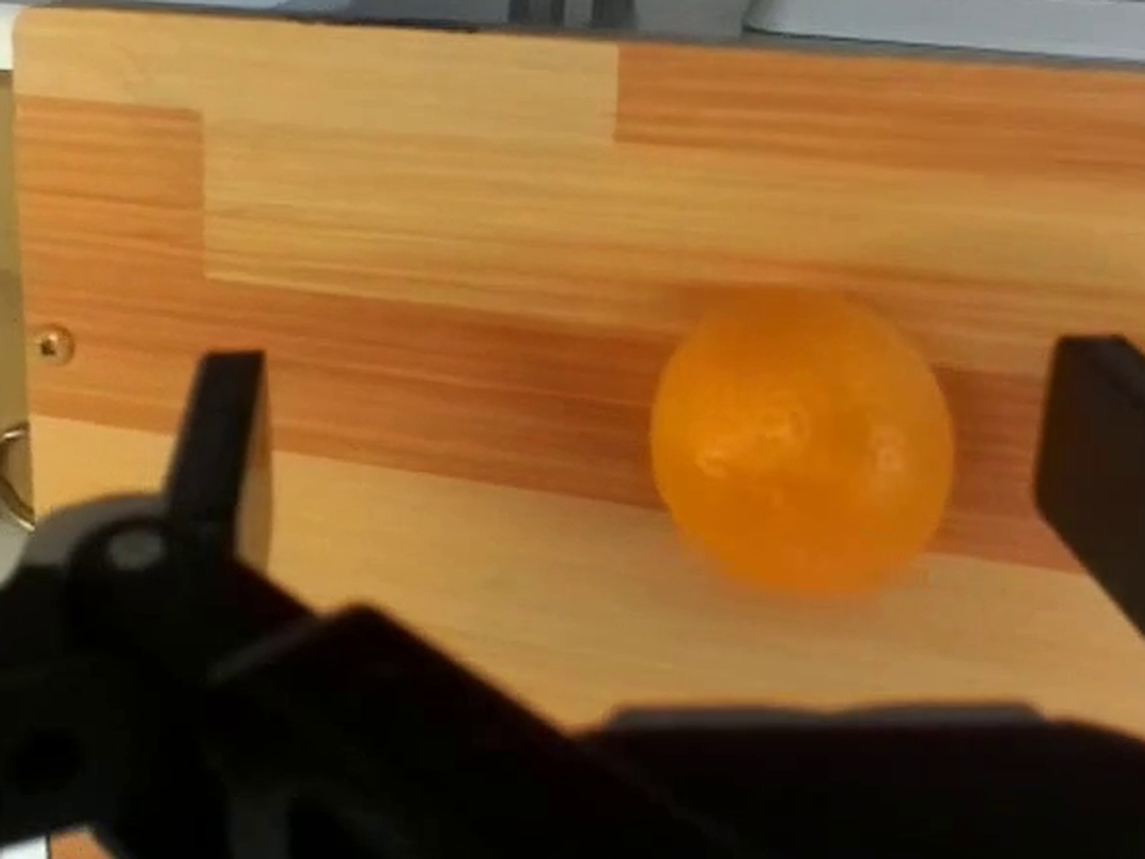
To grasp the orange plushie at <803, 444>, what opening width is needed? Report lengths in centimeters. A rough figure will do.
Approximately 5 centimeters.
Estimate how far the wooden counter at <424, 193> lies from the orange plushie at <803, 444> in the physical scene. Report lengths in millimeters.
Approximately 71 millimeters.
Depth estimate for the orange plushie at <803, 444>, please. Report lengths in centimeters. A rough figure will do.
Approximately 21 centimeters.
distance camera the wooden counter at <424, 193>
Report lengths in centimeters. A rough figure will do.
Approximately 23 centimeters.
